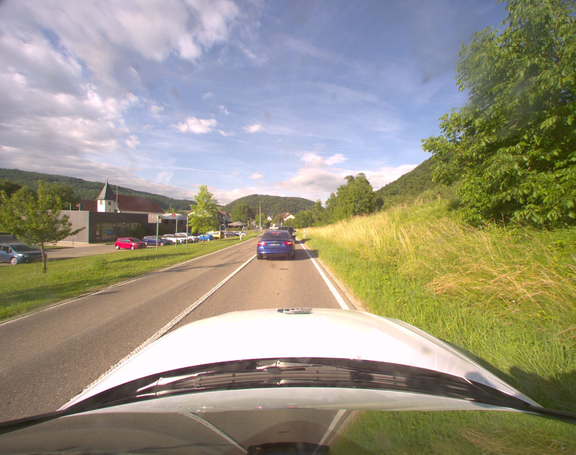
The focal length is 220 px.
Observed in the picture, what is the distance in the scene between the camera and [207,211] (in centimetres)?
2924

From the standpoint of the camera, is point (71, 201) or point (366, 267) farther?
point (71, 201)

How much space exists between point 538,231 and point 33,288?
1468 centimetres

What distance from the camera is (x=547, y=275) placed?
319cm

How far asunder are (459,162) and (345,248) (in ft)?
20.6

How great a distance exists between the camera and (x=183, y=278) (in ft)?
21.0

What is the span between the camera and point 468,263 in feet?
15.2

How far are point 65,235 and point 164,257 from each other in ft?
15.3

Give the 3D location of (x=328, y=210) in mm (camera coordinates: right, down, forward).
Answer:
(5812, -2417, 34151)

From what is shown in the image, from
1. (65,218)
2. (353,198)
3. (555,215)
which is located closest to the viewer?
(555,215)

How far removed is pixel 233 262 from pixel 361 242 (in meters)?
6.37

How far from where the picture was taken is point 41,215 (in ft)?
34.2

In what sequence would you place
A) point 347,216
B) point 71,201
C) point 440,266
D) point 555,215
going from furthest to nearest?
1. point 71,201
2. point 347,216
3. point 555,215
4. point 440,266

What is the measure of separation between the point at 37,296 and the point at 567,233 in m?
13.1

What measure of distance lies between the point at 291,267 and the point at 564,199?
721cm

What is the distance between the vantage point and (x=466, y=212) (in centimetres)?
699

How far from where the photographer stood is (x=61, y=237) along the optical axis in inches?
453

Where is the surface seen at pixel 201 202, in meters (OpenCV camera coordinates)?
(-12.26, -3.17, 29.08)

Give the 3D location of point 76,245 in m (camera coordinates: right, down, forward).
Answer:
(-31.19, 2.78, 31.14)

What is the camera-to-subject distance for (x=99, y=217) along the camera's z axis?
114 ft

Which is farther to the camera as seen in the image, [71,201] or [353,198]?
[71,201]

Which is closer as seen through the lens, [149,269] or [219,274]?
[219,274]

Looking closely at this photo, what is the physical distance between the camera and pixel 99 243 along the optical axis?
3460 cm
